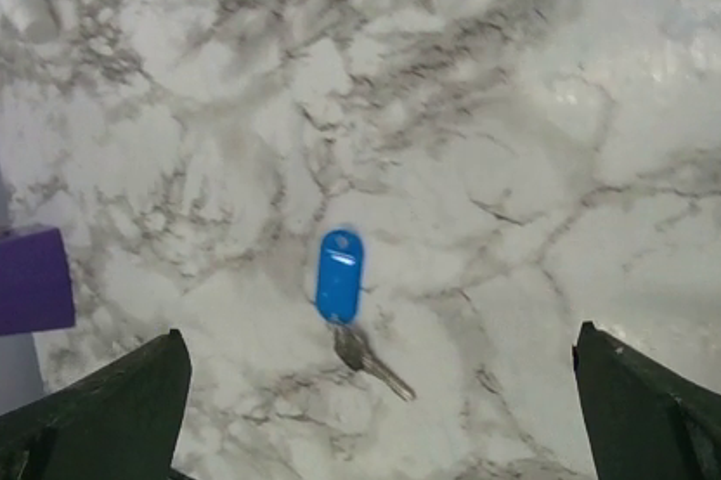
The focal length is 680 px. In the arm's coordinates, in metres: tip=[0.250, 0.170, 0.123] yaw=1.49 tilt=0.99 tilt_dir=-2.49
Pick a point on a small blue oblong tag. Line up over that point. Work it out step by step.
Small blue oblong tag: pixel (340, 250)
Spot straight below the gripper: (630, 268)
Offset right in the image ≈ -0.143 m
Offset up in the image ≈ -0.012 m, ignoring height (the point only appears above the landing spot because of the viewpoint)
Image right, in the arm's axes = (cos(yaw), sin(yaw)) = (cos(1.49), sin(1.49)) = (0.081, 0.997)
Image up, in the arm's axes = (-sin(yaw), cos(yaw)) = (-0.997, 0.081)
Move = offset right · image right + offset up · image up = -0.143 · (0.081, 0.997) + (-0.012) · (-0.997, 0.081) = (0.000, -0.144) m
New position = tip + move = (0.250, 0.170) + (0.000, -0.144) = (0.250, 0.026) m
Distance to move = √(0.000² + (-0.144)²) = 0.144 m
Lined up already (within 0.02 m)? 0.144 ≥ 0.02, so no
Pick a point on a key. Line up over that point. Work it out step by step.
Key: pixel (352, 345)
Spot straight below the gripper: (630, 268)
Offset right in the image ≈ -0.143 m
Offset up in the image ≈ -0.060 m
Image right, in the arm's axes = (cos(yaw), sin(yaw)) = (cos(1.49), sin(1.49)) = (0.081, 0.997)
Image up, in the arm's axes = (-sin(yaw), cos(yaw)) = (-0.997, 0.081)
Move = offset right · image right + offset up · image up = -0.143 · (0.081, 0.997) + (-0.060) · (-0.997, 0.081) = (0.048, -0.147) m
New position = tip + move = (0.250, 0.170) + (0.048, -0.147) = (0.298, 0.023) m
Distance to move = √(0.048² + (-0.147)²) = 0.155 m
Lined up already (within 0.02 m)? 0.155 ≥ 0.02, so no
